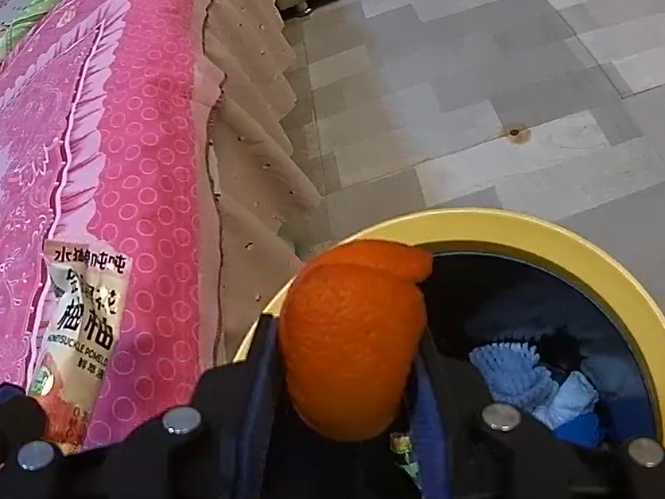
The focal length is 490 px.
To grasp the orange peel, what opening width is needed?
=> 33 millimetres
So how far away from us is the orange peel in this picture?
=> 104 millimetres
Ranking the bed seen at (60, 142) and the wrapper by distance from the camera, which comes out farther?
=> the bed
